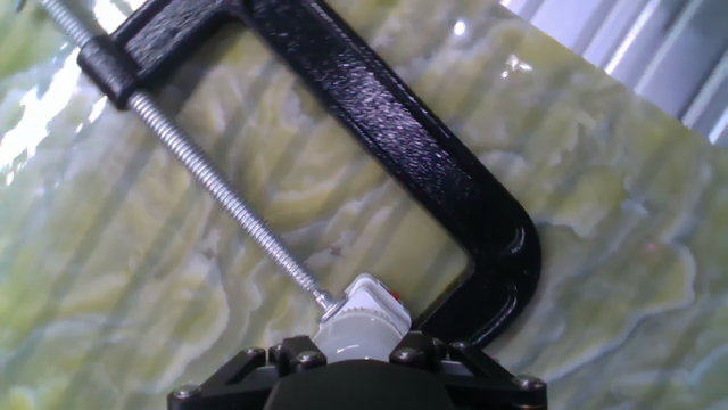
Estimate how far from the lens point (628,107) is. [cm] 33 centimetres
How far from the camera would you say point (454,155) is in cm? 31 centimetres
distance camera point (3,70)
[cm] 33 centimetres
